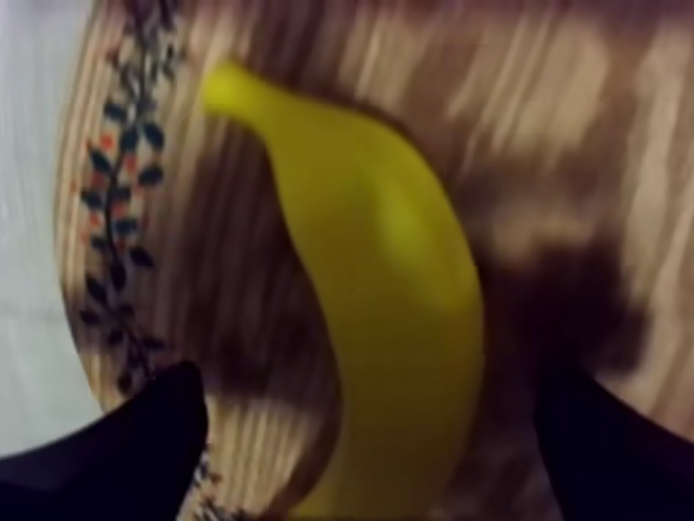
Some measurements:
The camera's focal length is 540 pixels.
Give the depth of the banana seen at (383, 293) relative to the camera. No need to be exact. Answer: 10 cm from the camera.
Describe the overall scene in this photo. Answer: A yellow banana lies on a round-edged surface with a wood-grain look and a border of dark leaves and small red details. A pale surface shows at the left, and two dark gripper fingers reach in from the lower corners. The picture is rather blurry.
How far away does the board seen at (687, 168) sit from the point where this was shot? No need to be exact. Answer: 11 cm.
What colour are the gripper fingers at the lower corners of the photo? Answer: Black
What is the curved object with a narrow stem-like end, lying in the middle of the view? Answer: It is a banana, possibly a toy one.
